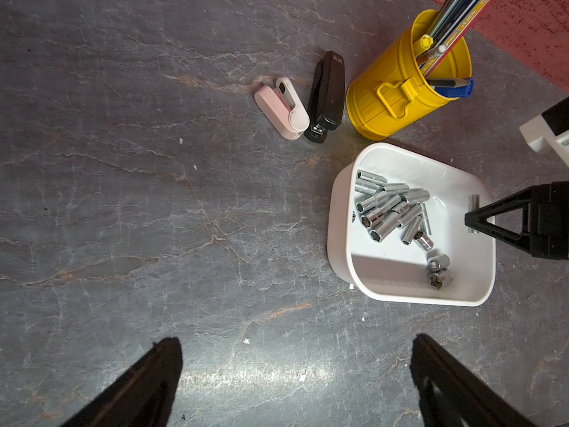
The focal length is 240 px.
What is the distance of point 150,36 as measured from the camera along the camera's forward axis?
0.854 ft

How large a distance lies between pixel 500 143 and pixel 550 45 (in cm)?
28.3

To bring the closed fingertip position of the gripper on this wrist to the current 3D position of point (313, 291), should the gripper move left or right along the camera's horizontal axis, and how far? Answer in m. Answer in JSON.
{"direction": "right", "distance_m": 0.032}

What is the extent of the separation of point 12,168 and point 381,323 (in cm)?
41.6

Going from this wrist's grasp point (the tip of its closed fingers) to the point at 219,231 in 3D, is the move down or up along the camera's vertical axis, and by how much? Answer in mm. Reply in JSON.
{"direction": "up", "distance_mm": 31}

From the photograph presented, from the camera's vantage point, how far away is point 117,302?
0.742 feet

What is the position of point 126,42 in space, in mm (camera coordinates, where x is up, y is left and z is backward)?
(164, 161, -252)

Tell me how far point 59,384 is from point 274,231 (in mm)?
221

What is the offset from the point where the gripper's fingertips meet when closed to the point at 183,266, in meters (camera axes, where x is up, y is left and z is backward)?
(0.000, 0.106, -0.152)

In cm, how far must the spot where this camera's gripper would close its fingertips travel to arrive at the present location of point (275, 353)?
19.9

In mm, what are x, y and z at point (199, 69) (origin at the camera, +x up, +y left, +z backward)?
(152, 95, -275)

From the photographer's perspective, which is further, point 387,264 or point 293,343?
point 387,264

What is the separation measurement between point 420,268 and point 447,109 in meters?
0.27

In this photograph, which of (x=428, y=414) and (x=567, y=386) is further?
(x=567, y=386)

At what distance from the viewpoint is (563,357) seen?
461mm

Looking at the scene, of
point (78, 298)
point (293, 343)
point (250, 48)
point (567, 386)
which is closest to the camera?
point (78, 298)

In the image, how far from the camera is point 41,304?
0.684 feet

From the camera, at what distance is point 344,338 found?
0.30 meters

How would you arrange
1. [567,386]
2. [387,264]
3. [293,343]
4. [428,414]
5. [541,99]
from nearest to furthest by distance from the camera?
[428,414], [293,343], [387,264], [567,386], [541,99]

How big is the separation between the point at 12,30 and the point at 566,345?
3.136ft

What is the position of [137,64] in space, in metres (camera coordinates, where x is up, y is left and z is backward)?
(0.144, 0.151, -0.253)

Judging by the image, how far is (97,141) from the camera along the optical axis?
0.23 meters

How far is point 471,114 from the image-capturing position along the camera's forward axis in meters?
0.44

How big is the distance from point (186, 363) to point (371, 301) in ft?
0.76

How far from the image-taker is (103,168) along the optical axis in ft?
0.77

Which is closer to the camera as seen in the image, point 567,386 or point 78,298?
point 78,298

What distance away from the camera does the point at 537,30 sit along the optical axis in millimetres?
481
